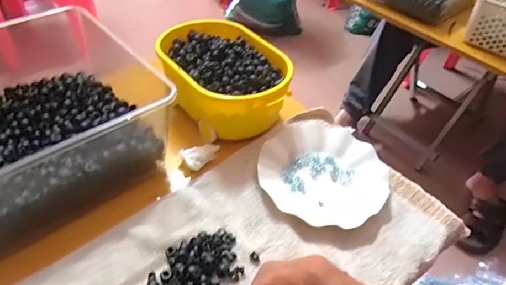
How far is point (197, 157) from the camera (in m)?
0.540
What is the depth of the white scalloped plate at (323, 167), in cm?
54.8
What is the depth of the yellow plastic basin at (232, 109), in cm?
61.5
